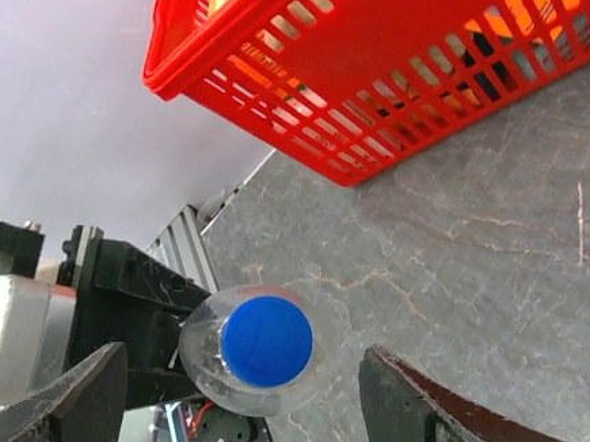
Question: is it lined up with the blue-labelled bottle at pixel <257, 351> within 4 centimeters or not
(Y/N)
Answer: Y.

